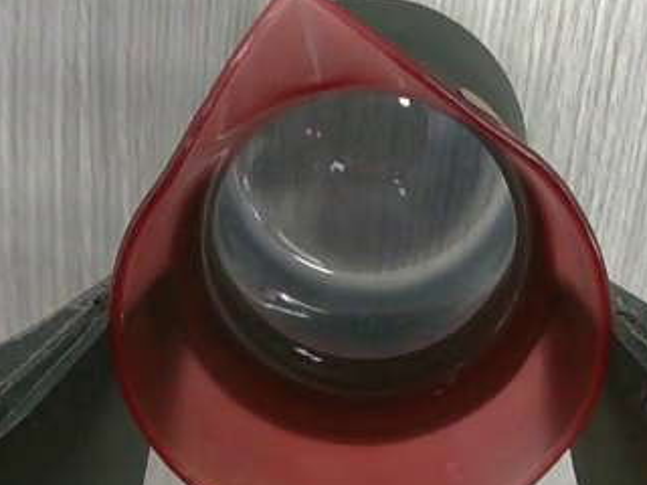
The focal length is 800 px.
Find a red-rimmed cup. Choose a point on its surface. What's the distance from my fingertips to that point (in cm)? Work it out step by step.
Where the fingertips would meet: pixel (366, 289), depth ≈ 14.9 cm
Red-rimmed cup: pixel (362, 298), depth ≈ 23.5 cm
Forward = object depth - fingertip depth = 23.5 - 14.9 = 8.6 cm
Right of the fingertips ≈ -0.3 cm
Down from the fingertips ≈ 1.3 cm
Distance = √(forward² + right² + down²) = √(8.6² + (-0.3)² + 1.3²) = 8.7 cm
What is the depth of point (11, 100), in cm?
23.5
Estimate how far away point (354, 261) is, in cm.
24.5
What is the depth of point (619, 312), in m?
0.119
